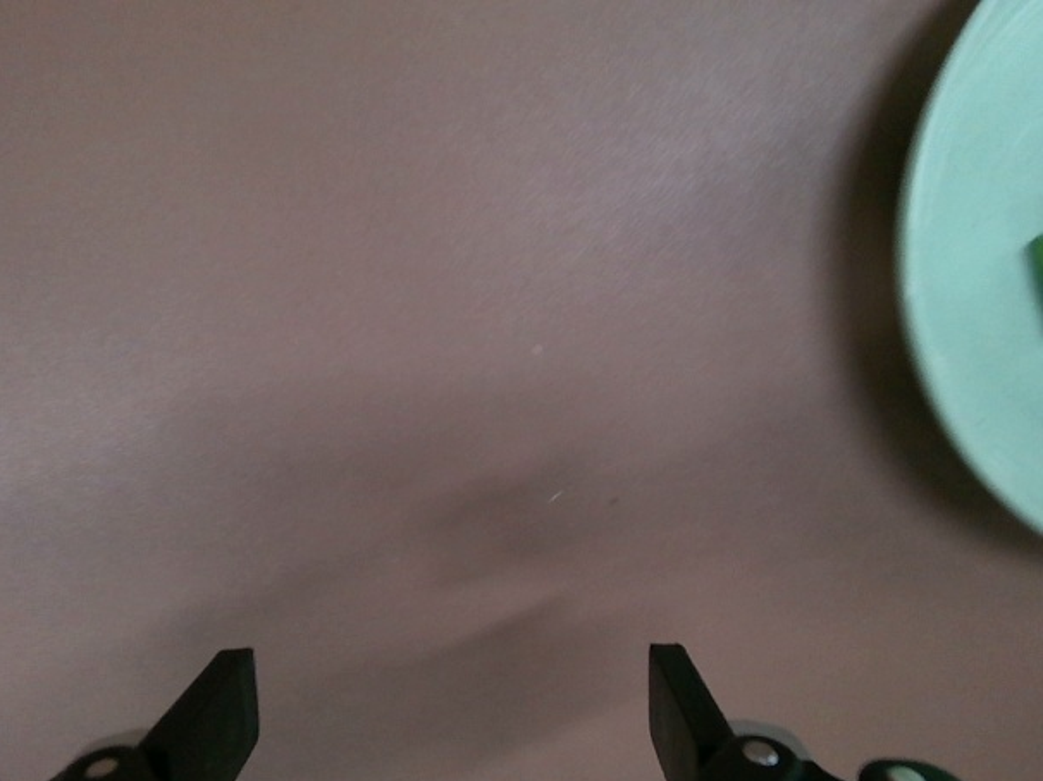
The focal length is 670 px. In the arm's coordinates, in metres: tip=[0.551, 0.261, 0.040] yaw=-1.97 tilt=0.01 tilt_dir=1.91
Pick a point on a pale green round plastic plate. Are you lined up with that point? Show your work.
Pale green round plastic plate: at (971, 205)
Going straight down, the gripper lands at: (461, 586)
Offset right in the picture ≈ 0.150 m
Offset up in the picture ≈ 0.115 m
Picture right, in the arm's axes = (cos(yaw), sin(yaw)) = (cos(-1.97), sin(-1.97)) = (-0.389, -0.921)
Picture up, in the arm's axes = (-sin(yaw), cos(yaw)) = (0.921, -0.389)
Move = offset right * picture right + offset up * picture up = 0.150 * (-0.389, -0.921) + 0.115 * (0.921, -0.389) = (0.048, -0.183) m
New position = tip + move = (0.551, 0.261) + (0.048, -0.183) = (0.599, 0.078) m
Length of the move = sqrt(0.048^2 + (-0.183)^2) = 0.189 m
Lined up (within 0.02 m)? 0.189 >= 0.02, so no
